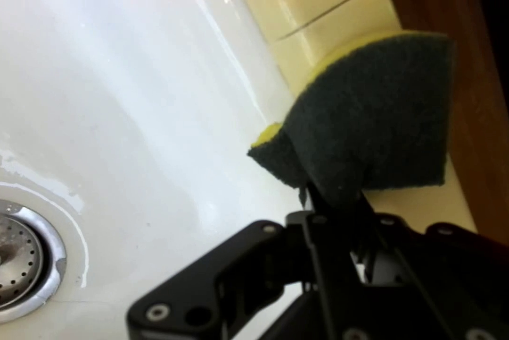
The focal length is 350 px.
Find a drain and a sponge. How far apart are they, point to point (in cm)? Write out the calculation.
Drain: at (13, 244), depth ≈ 29.8 cm
Sponge: at (359, 137), depth ≈ 12.8 cm
Difference across the image ≈ 26.4 cm
Depth difference = 29.8 - 12.8 = 17.0 cm
Distance = √(difference across the image² + depth difference²) = √(26.4² + 17.0²) = 31.4 cm
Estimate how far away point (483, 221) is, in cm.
151.6
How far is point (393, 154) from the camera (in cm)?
13.4
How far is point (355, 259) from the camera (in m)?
0.140
